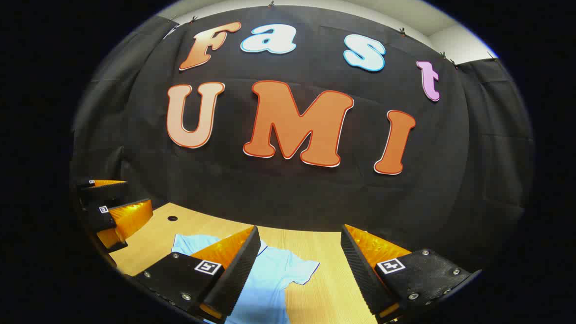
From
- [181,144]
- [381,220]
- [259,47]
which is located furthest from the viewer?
[381,220]

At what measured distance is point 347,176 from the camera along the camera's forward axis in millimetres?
605

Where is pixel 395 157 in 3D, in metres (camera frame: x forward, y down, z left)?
(0.585, -0.024, -0.479)

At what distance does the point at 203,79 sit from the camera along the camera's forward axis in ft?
1.639

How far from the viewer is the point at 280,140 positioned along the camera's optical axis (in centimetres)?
56.4

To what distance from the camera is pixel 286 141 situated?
565 mm

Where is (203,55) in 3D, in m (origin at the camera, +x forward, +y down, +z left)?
(0.467, -0.534, 0.390)

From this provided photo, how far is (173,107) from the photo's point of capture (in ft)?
1.714

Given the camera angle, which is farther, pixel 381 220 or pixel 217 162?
pixel 381 220

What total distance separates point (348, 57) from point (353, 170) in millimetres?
550

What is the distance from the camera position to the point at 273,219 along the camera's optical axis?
0.667 meters

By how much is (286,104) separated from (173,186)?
668 millimetres

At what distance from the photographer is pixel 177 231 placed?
17.84 inches

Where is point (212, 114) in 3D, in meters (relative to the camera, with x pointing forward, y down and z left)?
(0.537, -0.205, 0.297)

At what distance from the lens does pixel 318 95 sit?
0.524 m

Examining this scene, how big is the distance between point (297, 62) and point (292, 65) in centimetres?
2.4

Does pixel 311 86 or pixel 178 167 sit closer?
pixel 311 86

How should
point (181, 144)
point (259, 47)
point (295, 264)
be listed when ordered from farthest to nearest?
point (181, 144) > point (259, 47) > point (295, 264)

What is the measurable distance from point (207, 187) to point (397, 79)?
1031mm

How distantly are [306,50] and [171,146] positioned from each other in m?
0.736

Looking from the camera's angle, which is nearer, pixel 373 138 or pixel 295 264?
pixel 295 264

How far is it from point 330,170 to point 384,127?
1.026 ft

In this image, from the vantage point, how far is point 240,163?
0.589 meters
